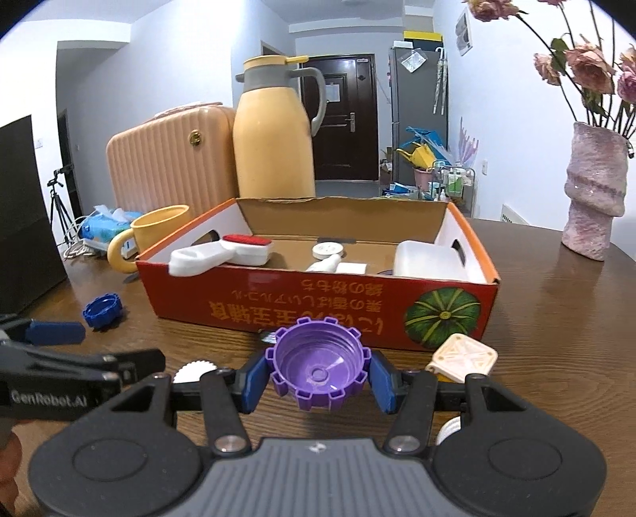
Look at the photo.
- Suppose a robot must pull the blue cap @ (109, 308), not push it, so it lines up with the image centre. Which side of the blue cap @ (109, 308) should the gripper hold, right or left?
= right
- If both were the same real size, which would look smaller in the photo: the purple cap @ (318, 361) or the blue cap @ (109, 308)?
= the blue cap
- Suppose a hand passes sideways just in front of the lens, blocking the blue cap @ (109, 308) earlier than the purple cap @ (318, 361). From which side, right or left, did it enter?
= left
